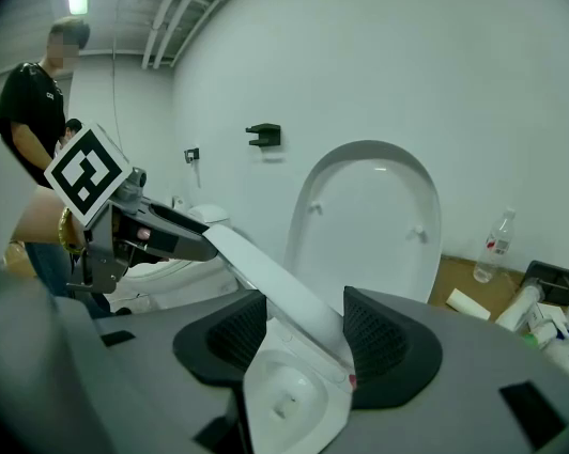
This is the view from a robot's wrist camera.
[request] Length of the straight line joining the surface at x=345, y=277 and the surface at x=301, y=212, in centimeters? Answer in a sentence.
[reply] The actual distance between the surface at x=345, y=277 and the surface at x=301, y=212 is close to 21.0 cm.
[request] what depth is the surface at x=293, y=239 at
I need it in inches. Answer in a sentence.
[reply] Relative to the camera, the surface at x=293, y=239 sits at a depth of 18.4 in.
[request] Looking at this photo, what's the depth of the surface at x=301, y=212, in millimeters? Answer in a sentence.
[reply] From where the picture was taken, the surface at x=301, y=212 is about 440 mm away.
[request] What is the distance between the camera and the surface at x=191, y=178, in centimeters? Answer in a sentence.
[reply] The surface at x=191, y=178 appears at a camera distance of 170.4 cm.
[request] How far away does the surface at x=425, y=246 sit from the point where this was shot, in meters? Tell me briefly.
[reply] The depth of the surface at x=425, y=246 is 0.244 m.
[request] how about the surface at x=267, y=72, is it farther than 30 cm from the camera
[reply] Yes.
